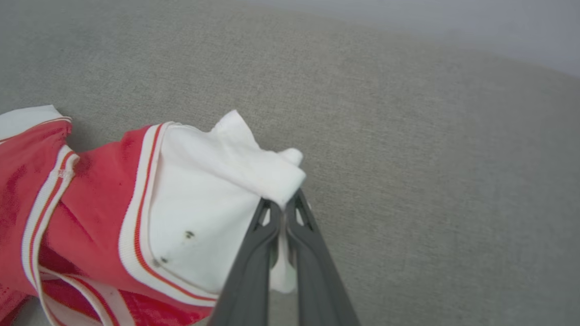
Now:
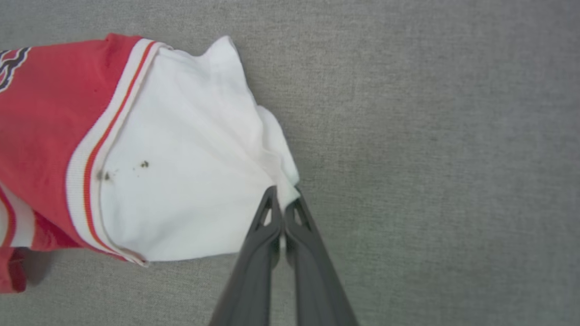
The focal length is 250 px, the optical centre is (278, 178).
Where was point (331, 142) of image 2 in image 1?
[381, 302]
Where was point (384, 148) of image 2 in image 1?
[422, 316]
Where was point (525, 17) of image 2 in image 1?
[529, 230]
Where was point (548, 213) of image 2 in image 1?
out of view
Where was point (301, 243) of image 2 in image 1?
on the gripper
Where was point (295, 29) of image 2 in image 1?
[363, 198]
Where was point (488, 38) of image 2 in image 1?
[503, 242]
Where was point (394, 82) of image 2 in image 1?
[434, 262]
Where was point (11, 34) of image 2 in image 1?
[104, 116]
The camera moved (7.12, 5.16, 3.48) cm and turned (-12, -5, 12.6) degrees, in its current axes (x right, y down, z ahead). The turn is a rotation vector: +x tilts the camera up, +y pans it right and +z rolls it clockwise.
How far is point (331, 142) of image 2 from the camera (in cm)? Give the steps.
Same point in image 1: (381, 302)
Lens distortion: small
Without the rotation = (381, 302) rotated by (12, 5, -12.6) degrees = (418, 220)
Disparity in x = 418 - 331 = 87 px
Pixels from centre = 418 - 278 = 140 px
Depth = (focal length * move right - pixels from centre * move ahead) / disparity = (250 * 7.12 - 140 * 3.48) / 87 = (1780 - 487.2) / 87 = 1292.8 / 87 = 14.9 cm
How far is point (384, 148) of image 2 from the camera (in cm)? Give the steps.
Same point in image 1: (422, 316)
Lens distortion: small
Without the rotation = (422, 316) rotated by (12, 5, -12.6) degrees = (461, 225)
Disparity in x = 461 - 384 = 77 px
Pixels from centre = 461 - 278 = 183 px
Depth = (focal length * move right - pixels from centre * move ahead) / disparity = (250 * 7.12 - 183 * 3.48) / 77 = (1780 - 636.84) / 77 = 1143.16 / 77 = 14.8 cm
